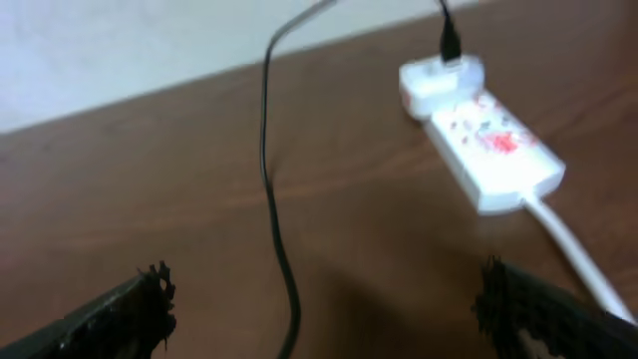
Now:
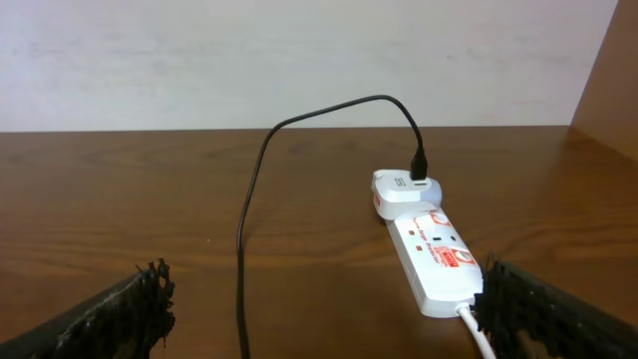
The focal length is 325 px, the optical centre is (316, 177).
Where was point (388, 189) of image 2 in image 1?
[417, 82]
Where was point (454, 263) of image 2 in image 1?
[511, 147]
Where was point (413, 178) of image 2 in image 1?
[444, 60]
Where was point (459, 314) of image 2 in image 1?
[523, 205]
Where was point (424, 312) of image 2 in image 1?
[481, 210]
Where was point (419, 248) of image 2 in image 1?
[465, 141]
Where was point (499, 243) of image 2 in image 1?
[566, 116]
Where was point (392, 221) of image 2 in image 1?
[428, 119]
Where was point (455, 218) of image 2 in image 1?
[504, 98]
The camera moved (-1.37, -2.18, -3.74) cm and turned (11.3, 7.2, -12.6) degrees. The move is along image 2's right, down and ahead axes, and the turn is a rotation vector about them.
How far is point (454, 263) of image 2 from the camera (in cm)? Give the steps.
Same point in image 1: (511, 147)
Lens distortion: small
With the camera's turn undone = (511, 147) rotated by (-11.3, -7.2, 12.6) degrees = (456, 248)
Shift in y = 248 − 263 = -15 px
Pixels from centre = 248 − 177 = 71 px
Depth = (focal length × move down − pixels from centre × move ahead) ÷ shift = (325 × (-2.18) − 71 × (-3.74)) ÷ (-15) = (-708.5 − (-265.54)) ÷ (-15) = -442.96 ÷ (-15) = 29.5 cm
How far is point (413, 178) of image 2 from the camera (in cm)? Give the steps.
Same point in image 1: (444, 60)
Lens distortion: small
With the camera's turn undone = (444, 60) rotated by (-11.3, -7.2, 12.6) degrees = (409, 155)
Shift in y = 155 − 178 = -23 px
Pixels from centre = 155 − 177 = -22 px
Depth = (focal length × move down − pixels from centre × move ahead) ÷ shift = (325 × (-2.18) − (-22) × (-3.74)) ÷ (-23) = (-708.5 − 82.28) ÷ (-23) = -790.78 ÷ (-23) = 34.4 cm
